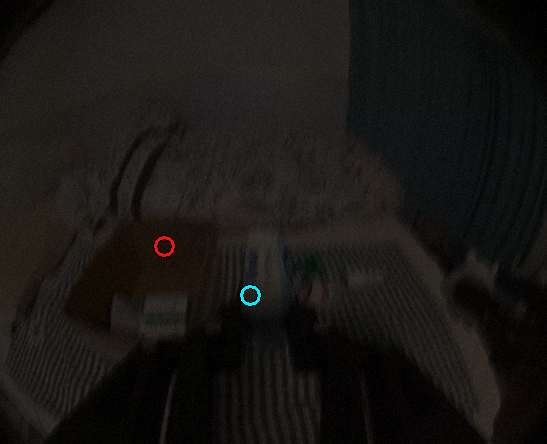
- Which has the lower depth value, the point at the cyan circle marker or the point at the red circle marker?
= point at the cyan circle marker
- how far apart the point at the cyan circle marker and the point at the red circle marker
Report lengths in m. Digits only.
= 0.407
